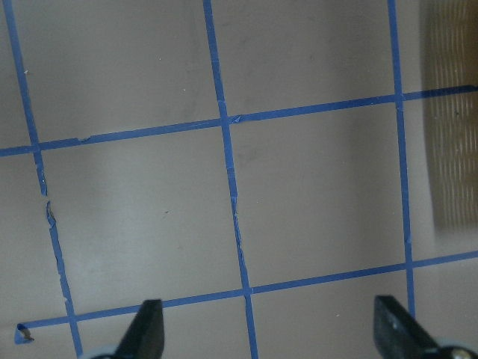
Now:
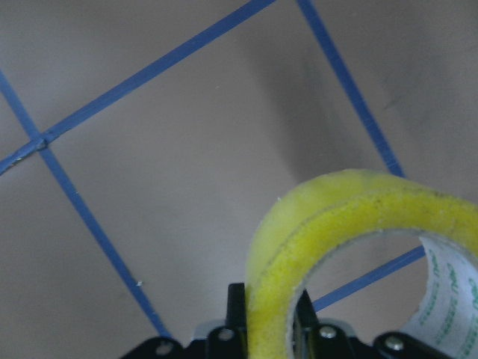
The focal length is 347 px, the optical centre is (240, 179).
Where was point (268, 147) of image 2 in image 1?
[145, 19]
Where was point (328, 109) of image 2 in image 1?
[189, 11]
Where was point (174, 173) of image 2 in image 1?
[79, 10]
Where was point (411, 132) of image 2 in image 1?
[233, 47]
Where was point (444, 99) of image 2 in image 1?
[258, 35]
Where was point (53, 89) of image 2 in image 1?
out of view
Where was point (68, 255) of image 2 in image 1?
out of view
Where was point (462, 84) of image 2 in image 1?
[271, 31]
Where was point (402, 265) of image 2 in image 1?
[201, 129]
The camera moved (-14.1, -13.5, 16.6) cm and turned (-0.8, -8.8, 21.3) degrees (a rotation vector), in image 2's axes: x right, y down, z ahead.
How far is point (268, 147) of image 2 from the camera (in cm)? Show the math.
Same point in image 1: (145, 19)
Lens distortion: small
Without the rotation = (145, 19) rotated by (0.8, 8.8, -21.3) degrees = (149, 54)
Disparity in x = 149 - 268 = -119 px
Pixels from centre = 149 - 240 = -91 px
Depth = (focal length · move right - pixels from centre · move ahead) / disparity = (347 · (-14.1) - (-91) · 16.6) / (-119) = (-4892.7 - (-1510.6)) / (-119) = -3382.1 / (-119) = 28.4 cm
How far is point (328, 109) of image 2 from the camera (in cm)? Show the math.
Same point in image 1: (189, 11)
Lens distortion: small
Without the rotation = (189, 11) rotated by (0.8, 8.8, -21.3) degrees = (184, 29)
Disparity in x = 184 - 328 = -144 px
Pixels from centre = 184 - 240 = -56 px
Depth = (focal length · move right - pixels from centre · move ahead) / disparity = (347 · (-14.1) - (-56) · 16.6) / (-144) = (-4892.7 - (-929.6)) / (-144) = -3963.1 / (-144) = 27.5 cm
